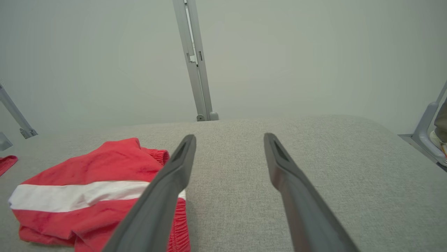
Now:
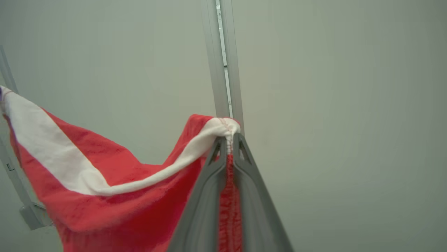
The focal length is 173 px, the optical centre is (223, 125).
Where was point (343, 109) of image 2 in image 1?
[273, 16]
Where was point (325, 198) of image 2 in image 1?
[264, 87]
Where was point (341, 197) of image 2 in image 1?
[274, 84]
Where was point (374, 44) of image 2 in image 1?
out of view
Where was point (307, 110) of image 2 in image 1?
[250, 18]
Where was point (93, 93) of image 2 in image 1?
[63, 17]
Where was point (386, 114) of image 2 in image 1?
[300, 18]
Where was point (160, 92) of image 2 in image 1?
[132, 9]
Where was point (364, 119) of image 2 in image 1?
[286, 23]
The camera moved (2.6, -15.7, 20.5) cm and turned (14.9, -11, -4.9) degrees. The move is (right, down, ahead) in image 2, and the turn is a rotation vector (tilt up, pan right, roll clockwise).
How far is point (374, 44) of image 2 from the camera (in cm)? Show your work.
In image 1: out of view, so can't triangulate
Depth by eye ~ 35.4 cm
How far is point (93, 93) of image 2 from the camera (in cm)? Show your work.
In image 1: (63, 17)
Lens distortion: too large to triangulate
Depth by eye ~ 61.4 cm
